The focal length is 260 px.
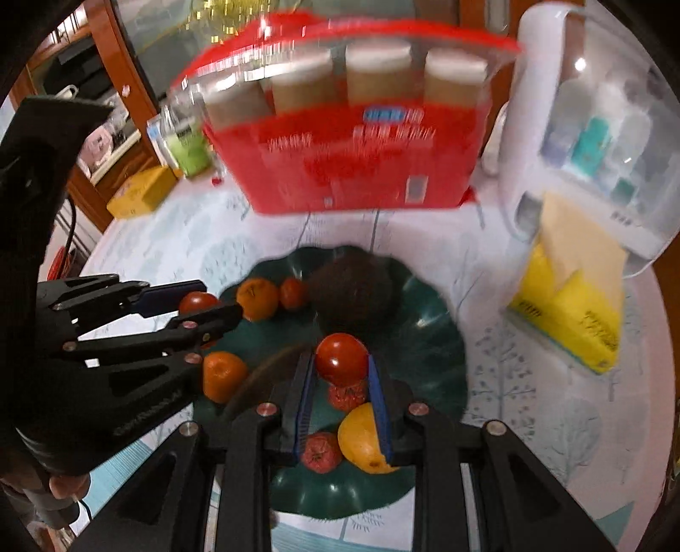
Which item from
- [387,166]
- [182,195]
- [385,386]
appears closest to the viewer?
[385,386]

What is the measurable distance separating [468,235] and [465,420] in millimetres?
198

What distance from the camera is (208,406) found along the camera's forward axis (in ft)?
0.63

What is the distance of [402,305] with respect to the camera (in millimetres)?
219

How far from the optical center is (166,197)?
0.41 meters

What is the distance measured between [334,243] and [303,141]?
0.387 feet

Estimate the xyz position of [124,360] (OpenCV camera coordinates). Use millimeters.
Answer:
(-93, 29, 79)

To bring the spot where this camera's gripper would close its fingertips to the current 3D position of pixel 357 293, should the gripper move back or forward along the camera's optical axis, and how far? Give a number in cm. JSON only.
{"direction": "forward", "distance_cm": 6.1}

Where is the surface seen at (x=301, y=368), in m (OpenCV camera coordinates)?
(-0.017, 0.032, 0.105)

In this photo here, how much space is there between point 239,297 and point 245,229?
0.13 m

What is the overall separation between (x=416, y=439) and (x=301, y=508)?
147 millimetres

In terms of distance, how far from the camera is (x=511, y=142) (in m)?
0.21

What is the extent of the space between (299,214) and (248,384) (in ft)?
0.71

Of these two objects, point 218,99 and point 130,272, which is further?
point 130,272

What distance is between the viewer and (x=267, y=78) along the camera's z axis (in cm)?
15.9

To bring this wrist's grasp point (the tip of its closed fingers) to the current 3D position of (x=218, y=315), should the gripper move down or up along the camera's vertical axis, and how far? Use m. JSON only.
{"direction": "up", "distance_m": 0.023}

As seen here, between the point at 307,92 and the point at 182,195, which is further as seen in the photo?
the point at 182,195

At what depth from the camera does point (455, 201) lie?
0.27 meters

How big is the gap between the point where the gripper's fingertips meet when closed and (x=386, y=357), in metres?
0.09

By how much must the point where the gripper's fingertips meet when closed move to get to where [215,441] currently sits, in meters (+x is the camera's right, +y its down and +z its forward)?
(-0.041, 0.011, -0.063)

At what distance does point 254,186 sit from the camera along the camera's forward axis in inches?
10.47

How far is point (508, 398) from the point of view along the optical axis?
179mm

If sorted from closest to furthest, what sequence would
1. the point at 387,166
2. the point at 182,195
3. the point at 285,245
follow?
1. the point at 387,166
2. the point at 285,245
3. the point at 182,195

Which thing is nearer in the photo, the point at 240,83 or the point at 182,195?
the point at 240,83

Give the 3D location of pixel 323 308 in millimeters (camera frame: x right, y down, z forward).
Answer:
(-14, 13, 205)

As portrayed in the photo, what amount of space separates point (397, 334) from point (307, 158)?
18.4 centimetres

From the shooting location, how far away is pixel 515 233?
0.25 metres
